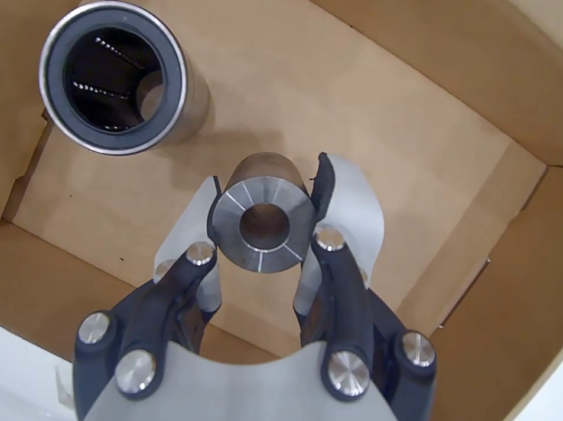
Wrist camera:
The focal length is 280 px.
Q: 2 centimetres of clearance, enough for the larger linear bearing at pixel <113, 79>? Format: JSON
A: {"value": false}
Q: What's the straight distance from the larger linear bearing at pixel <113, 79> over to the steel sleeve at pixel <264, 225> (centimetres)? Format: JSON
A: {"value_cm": 9.6}
